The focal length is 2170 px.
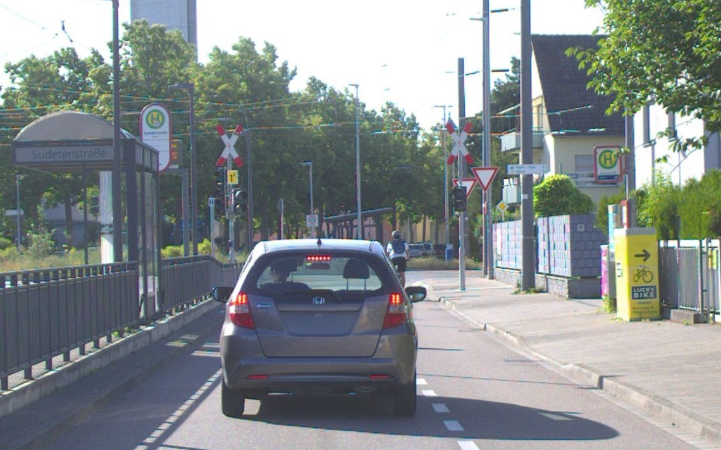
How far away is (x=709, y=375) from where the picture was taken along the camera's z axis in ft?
73.0

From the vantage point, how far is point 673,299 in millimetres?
35185

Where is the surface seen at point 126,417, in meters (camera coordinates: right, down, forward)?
(-1.99, 1.63, 18.40)

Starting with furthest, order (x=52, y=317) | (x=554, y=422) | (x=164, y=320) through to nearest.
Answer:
(x=164, y=320), (x=52, y=317), (x=554, y=422)

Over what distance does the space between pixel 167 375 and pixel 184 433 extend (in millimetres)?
7136

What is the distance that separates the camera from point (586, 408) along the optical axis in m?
19.8

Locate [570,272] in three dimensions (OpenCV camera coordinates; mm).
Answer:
(5266, 1199, 54433)

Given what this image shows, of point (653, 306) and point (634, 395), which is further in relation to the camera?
point (653, 306)

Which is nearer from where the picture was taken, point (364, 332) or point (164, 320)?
point (364, 332)

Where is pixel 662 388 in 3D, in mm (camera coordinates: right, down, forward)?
(2879, 1549, 20655)

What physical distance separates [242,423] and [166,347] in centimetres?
1123

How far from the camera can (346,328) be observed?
1731 centimetres

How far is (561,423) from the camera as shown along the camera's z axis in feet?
59.1

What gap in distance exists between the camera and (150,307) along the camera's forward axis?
2954 centimetres

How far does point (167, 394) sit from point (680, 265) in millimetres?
16465

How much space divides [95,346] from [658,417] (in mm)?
6744

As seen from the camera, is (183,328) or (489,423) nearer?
(489,423)

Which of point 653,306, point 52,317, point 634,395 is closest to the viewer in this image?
point 52,317

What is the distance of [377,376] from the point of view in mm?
17467

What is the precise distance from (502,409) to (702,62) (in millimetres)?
8680

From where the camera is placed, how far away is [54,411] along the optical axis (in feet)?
58.1

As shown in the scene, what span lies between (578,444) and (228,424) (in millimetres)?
3202

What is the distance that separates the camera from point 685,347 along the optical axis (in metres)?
27.8
